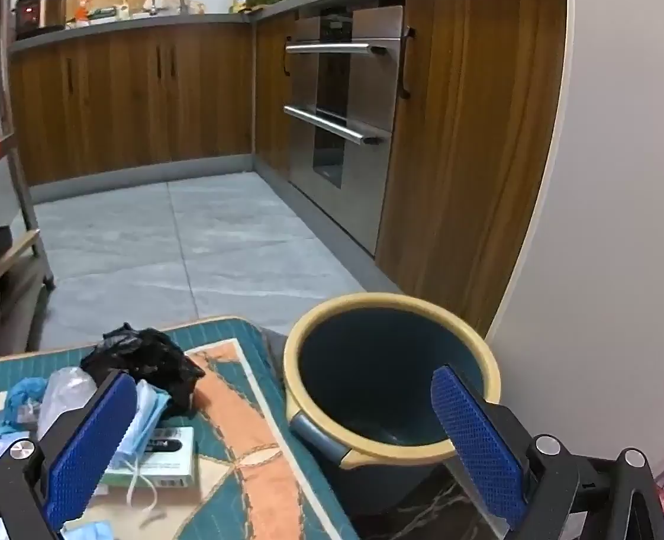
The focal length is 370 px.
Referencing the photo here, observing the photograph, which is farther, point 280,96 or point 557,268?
point 280,96

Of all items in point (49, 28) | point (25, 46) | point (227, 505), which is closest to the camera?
point (227, 505)

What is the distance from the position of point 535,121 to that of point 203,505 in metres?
0.611

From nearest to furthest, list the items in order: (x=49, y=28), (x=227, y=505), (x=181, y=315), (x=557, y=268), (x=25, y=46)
1. (x=227, y=505)
2. (x=557, y=268)
3. (x=181, y=315)
4. (x=25, y=46)
5. (x=49, y=28)

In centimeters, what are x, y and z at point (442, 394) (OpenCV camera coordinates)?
(3.5, 3.8, 10.5)

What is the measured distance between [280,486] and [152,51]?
1.634 m

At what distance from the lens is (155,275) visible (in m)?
0.942

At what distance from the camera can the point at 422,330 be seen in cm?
51.1

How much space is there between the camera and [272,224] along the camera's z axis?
1271mm

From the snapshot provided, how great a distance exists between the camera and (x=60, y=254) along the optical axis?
0.971 m

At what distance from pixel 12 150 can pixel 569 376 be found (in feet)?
3.771

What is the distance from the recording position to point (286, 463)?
1.022ft

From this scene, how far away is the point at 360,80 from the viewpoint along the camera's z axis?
0.795m

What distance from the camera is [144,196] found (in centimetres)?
140.8

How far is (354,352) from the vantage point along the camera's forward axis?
532mm

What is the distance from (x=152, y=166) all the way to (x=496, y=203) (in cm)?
150.2

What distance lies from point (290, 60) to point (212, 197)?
2.137 ft

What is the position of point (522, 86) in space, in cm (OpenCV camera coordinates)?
(28.8, -26.3, 43.4)

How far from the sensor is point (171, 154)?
4.963 feet

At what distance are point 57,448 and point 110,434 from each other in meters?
0.022

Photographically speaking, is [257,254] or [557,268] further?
[257,254]

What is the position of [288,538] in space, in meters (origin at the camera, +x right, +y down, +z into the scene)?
(-0.029, 0.228, 0.247)

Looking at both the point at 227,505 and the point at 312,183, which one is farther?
the point at 312,183
